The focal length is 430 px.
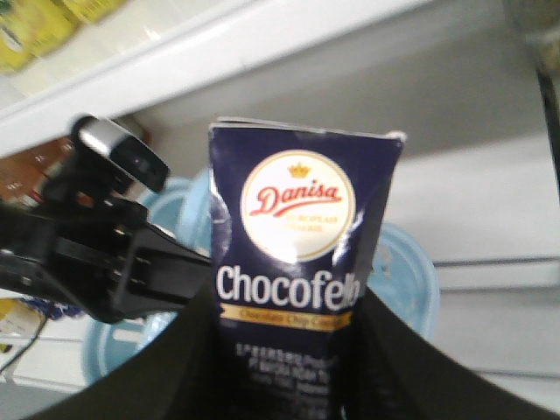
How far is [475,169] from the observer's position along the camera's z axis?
465 millimetres

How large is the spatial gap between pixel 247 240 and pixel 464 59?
22.83 inches

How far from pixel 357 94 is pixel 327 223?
595 mm

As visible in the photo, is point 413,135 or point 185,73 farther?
point 413,135

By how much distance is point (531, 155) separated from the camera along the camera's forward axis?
1.449 ft

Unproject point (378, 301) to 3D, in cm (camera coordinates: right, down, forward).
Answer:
(2.2, 2.4, 9.8)

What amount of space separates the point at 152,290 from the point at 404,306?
0.19 m

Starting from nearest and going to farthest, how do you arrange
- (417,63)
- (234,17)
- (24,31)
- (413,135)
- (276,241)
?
(276,241), (234,17), (24,31), (413,135), (417,63)

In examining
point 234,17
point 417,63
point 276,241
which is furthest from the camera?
point 417,63

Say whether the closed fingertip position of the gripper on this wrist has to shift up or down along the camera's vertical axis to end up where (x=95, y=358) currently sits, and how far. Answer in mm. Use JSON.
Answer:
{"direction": "down", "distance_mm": 116}

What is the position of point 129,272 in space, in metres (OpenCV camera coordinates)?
(-0.082, 0.042, 0.234)

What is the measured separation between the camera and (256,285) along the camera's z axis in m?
0.08

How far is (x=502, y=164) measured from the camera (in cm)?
45.2

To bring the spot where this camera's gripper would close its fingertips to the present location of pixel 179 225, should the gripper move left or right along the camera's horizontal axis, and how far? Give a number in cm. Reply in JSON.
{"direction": "left", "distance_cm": 6.2}

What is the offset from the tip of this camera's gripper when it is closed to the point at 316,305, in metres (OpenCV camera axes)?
(0.006, -0.009, -0.038)

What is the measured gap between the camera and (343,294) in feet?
0.27

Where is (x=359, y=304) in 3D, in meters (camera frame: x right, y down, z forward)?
(0.016, 0.023, 0.091)

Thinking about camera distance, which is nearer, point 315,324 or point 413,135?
point 315,324

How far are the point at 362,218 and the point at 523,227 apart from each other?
15.01 inches

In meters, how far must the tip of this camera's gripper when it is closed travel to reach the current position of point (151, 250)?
0.14

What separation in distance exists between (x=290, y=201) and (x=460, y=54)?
1.917ft

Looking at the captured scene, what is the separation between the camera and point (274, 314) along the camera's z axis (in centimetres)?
8.4

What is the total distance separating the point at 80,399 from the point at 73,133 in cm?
24.4

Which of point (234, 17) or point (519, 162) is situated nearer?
point (234, 17)

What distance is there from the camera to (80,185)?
28.0 centimetres

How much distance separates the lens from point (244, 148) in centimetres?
8.5

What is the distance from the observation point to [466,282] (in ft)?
1.39
